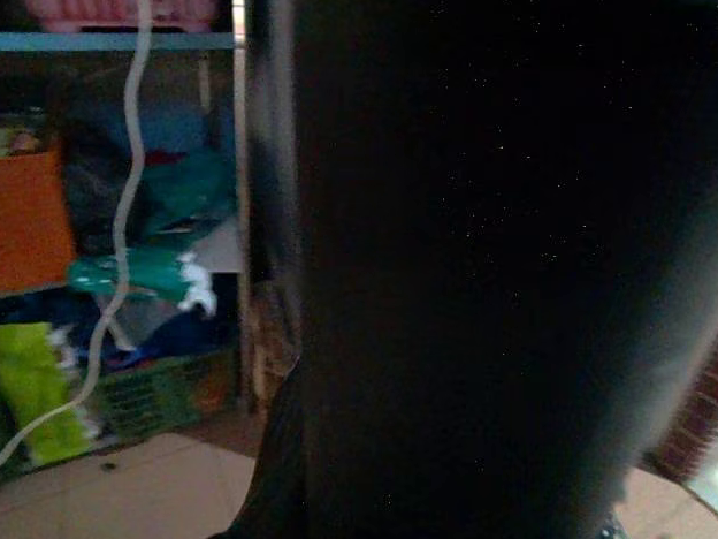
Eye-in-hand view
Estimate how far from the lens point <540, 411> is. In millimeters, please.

About 66 mm from the camera.

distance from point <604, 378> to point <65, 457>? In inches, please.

approx 43.6 in

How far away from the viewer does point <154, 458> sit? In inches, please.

Depth: 38.7 in.

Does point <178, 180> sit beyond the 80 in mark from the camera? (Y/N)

N

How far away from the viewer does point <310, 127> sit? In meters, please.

Close to 0.058 m.

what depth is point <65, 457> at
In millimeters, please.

The depth is 920 mm.

